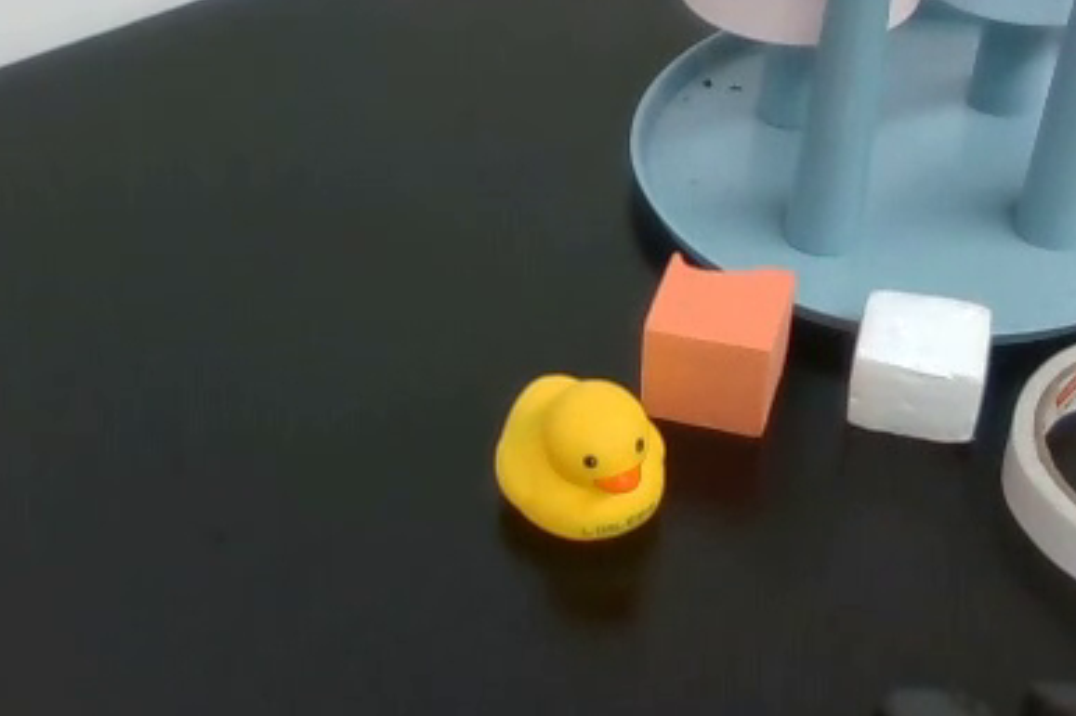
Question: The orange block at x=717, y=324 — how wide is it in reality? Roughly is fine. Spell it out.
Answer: four centimetres

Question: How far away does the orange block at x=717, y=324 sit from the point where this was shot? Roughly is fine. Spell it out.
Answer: forty-nine centimetres

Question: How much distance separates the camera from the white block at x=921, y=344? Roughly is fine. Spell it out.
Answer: forty-nine centimetres

